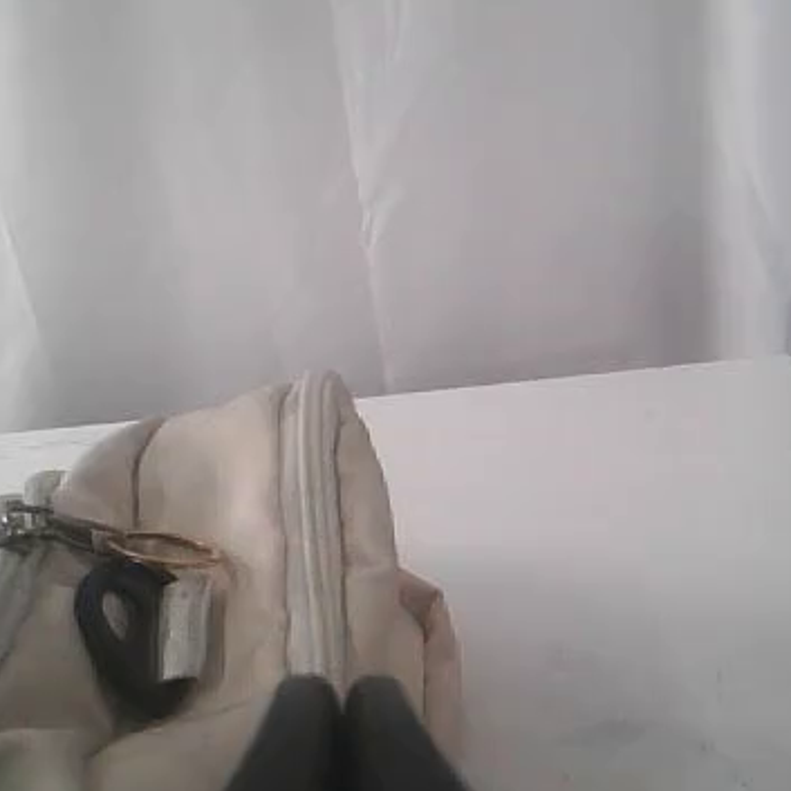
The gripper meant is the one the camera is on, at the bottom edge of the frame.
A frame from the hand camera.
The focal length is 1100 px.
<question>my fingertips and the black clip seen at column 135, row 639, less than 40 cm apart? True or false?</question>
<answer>true</answer>
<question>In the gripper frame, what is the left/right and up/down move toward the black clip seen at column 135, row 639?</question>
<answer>left: 4.5 cm, down: 5.8 cm</answer>
